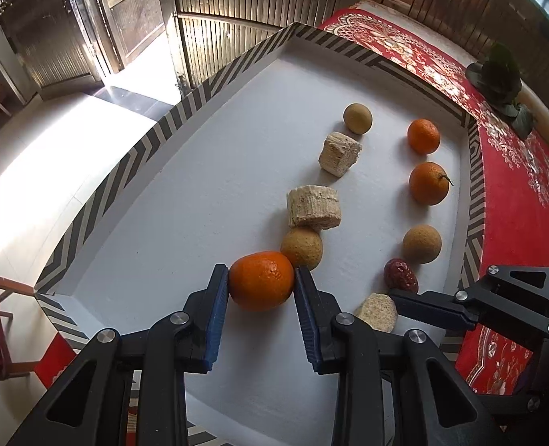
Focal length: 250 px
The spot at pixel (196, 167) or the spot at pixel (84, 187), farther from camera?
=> The spot at pixel (84, 187)
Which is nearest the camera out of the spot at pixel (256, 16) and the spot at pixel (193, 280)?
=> The spot at pixel (193, 280)
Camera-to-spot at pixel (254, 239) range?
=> About 148 millimeters
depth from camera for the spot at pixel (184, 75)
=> About 1003 millimeters
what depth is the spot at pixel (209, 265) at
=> About 139 millimeters
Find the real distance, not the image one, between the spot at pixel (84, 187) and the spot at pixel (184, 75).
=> About 765 millimeters
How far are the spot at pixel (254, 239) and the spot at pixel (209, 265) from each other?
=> About 31 millimeters
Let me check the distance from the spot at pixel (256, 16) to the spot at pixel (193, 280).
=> About 869 millimeters
